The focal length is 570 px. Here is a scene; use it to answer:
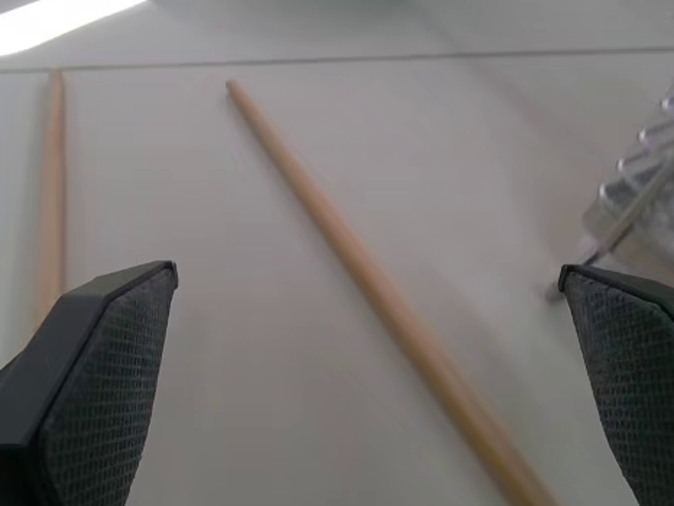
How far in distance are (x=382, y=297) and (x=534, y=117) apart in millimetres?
122

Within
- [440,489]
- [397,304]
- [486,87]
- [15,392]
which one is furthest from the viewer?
[486,87]

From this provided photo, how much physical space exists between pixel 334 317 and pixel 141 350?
0.074 meters

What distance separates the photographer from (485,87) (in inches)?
9.60

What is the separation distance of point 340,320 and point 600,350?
0.235ft

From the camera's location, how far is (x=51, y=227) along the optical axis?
0.496 feet

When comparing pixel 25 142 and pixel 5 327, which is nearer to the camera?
pixel 5 327

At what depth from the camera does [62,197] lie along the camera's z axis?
16.0cm

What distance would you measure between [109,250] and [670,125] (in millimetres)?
150

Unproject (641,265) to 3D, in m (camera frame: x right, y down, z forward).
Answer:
(0.080, 0.003, 0.154)

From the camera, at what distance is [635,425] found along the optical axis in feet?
0.268

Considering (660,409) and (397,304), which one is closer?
(660,409)

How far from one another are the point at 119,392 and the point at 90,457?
1.0 centimetres

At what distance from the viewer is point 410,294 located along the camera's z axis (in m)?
0.161

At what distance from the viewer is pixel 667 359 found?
7.4 centimetres

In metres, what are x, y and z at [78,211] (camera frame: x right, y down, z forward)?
(-0.073, -0.012, 0.158)

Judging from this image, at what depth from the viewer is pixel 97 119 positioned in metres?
0.187

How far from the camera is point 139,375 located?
0.271ft

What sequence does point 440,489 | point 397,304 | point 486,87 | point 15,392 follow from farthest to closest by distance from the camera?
point 486,87 > point 397,304 > point 440,489 > point 15,392

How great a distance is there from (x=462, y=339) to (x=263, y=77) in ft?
0.418

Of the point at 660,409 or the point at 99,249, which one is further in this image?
the point at 99,249

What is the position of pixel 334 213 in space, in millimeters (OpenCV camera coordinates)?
(-1, -12, 174)

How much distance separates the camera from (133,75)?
0.206 metres
